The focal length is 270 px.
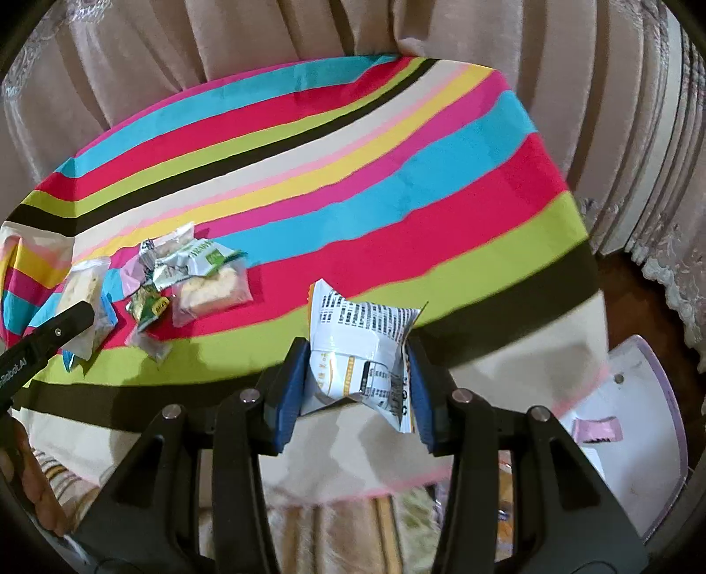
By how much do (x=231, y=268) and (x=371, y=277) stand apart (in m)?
0.124

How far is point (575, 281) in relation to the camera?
0.165 meters

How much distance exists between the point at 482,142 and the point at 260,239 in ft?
0.838

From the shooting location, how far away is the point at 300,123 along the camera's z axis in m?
0.427

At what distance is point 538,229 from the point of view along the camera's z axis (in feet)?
0.633

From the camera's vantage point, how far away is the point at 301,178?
1.135 ft

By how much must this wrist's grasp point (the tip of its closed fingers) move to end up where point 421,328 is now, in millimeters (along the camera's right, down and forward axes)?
(45, 3, 64)

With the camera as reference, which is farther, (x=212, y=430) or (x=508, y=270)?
(x=508, y=270)

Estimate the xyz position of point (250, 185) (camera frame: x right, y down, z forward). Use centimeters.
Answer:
(-15.5, -13.0, 35.8)

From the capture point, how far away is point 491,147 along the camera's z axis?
0.232 m

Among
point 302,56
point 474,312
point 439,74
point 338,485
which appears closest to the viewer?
point 338,485

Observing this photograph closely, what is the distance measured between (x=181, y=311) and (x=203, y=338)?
0.035m

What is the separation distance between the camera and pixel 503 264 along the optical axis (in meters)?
0.201

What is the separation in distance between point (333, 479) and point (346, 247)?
0.192 meters

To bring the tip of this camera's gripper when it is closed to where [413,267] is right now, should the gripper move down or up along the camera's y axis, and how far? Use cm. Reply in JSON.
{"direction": "up", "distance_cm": 4.3}

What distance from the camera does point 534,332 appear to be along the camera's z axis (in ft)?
0.553

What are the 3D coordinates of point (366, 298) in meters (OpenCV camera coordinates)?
(0.007, 0.018, 0.215)

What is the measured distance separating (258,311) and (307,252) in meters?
0.074

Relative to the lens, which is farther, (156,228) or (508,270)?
(156,228)

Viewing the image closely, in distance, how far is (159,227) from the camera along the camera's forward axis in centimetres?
31.8

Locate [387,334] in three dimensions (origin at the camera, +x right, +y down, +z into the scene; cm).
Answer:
(1.2, 2.4, 11.0)

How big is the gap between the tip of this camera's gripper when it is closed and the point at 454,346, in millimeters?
85

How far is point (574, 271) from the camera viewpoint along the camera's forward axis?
16.8cm

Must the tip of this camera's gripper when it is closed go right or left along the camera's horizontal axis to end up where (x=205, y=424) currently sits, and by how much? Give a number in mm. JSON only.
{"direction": "left", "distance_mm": 47}

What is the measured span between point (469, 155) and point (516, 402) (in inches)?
9.05

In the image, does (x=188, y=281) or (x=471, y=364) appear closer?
(x=471, y=364)

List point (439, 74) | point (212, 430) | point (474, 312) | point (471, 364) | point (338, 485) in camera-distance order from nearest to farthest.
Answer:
point (212, 430)
point (338, 485)
point (471, 364)
point (474, 312)
point (439, 74)
